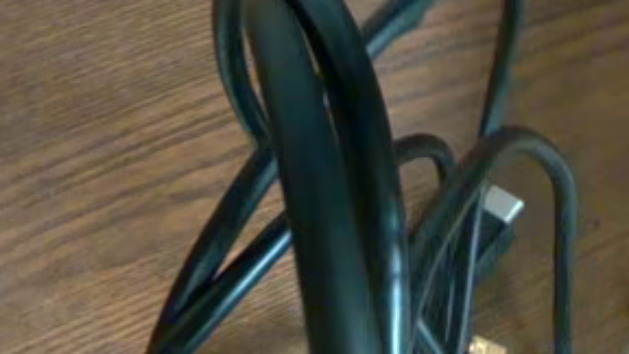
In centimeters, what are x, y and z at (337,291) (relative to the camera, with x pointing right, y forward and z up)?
(0.2, 6.5, -1.0)

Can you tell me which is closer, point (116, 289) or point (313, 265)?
point (313, 265)

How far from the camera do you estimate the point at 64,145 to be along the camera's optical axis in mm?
226

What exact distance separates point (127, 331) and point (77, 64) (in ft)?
0.28

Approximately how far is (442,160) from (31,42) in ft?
0.45

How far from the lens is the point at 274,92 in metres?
0.07

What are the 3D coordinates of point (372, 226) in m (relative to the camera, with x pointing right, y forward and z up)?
(0.006, 0.076, -0.005)

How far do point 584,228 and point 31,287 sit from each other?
7.48 inches

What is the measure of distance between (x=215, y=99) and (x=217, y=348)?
80 millimetres

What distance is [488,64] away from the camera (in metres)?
0.26

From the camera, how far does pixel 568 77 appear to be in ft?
0.86

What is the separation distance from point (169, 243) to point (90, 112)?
0.05 meters

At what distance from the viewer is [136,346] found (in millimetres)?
225

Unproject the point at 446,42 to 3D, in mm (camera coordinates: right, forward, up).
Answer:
(48, 254, 49)

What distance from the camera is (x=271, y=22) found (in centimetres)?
7.5

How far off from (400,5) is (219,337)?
128 mm

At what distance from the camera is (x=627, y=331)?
0.853 feet

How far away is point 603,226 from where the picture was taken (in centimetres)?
26.1

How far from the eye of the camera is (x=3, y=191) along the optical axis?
22.2 centimetres
